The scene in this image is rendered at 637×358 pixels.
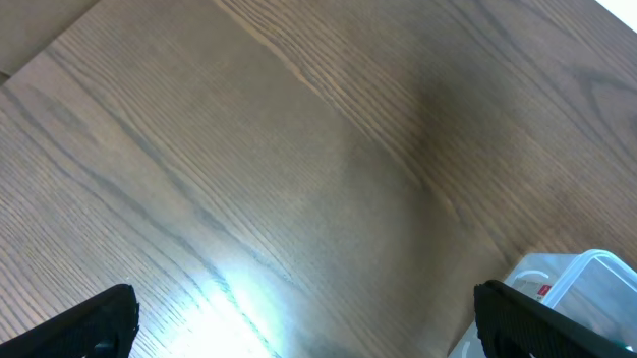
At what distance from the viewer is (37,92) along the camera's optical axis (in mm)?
389

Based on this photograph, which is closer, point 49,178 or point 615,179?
point 49,178

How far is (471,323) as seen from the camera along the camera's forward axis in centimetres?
36.7

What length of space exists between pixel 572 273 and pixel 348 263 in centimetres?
20.8

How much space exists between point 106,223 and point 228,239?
0.140 metres

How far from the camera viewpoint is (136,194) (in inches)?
14.84

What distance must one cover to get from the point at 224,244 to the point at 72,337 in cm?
31.1

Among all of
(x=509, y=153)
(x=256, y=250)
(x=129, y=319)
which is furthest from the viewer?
(x=509, y=153)

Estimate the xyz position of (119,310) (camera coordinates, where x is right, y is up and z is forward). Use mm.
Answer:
(-52, -35, 86)

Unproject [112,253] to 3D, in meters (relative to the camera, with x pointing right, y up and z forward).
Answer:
(-0.231, -0.084, 0.367)

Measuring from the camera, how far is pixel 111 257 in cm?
36.6

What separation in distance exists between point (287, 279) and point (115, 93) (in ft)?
0.986

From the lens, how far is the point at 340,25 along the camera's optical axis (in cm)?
41.7

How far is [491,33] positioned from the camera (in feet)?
1.394

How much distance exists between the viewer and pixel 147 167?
1.253 feet

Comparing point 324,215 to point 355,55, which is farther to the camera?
point 355,55

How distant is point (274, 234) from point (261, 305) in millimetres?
79

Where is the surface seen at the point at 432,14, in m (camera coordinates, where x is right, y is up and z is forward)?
(0.148, 0.212, 0.425)

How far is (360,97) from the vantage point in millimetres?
404

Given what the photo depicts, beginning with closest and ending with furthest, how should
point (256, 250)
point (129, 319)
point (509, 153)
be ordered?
point (129, 319)
point (256, 250)
point (509, 153)

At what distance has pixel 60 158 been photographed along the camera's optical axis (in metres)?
0.379

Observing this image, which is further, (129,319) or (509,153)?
(509,153)
